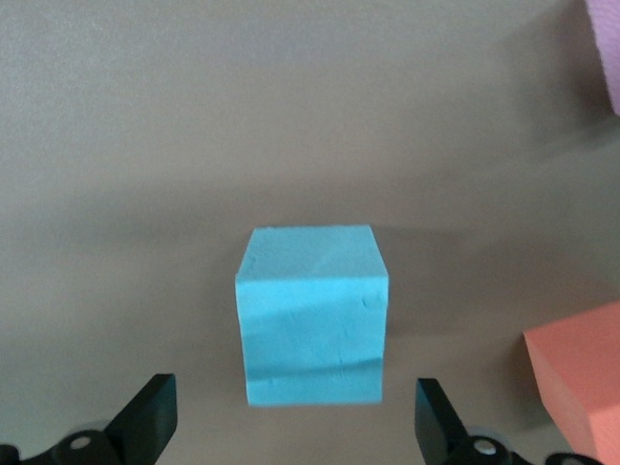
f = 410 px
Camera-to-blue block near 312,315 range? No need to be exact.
0.15 meters

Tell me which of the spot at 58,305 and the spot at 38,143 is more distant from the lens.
the spot at 58,305

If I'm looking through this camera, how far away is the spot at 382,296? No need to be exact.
0.15 meters

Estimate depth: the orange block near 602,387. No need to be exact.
0.18 meters

